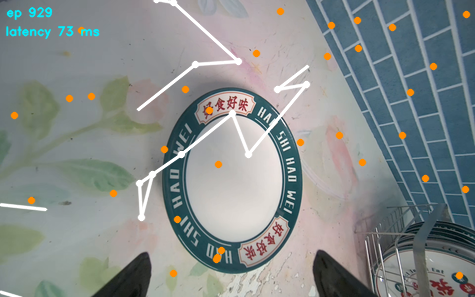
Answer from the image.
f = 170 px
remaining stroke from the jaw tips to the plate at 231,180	5.0 inches
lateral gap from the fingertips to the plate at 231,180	right by 0.1 inches
